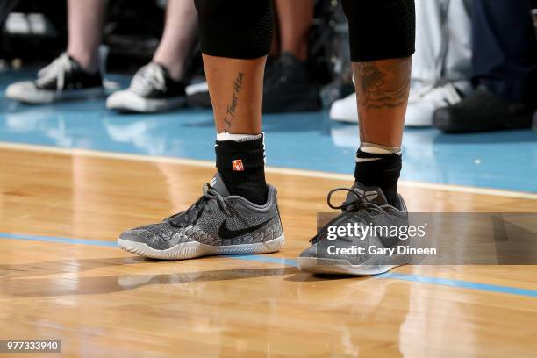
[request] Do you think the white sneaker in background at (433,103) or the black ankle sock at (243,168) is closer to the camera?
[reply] The black ankle sock
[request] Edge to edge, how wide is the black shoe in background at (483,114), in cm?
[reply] 11.1 cm
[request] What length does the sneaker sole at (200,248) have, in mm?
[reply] 259 mm
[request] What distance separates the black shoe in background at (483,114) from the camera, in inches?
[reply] 156.3 in
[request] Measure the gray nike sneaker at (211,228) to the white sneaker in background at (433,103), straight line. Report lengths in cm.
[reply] 164.2 cm
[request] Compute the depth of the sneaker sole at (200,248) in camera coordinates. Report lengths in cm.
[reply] 257.5 cm
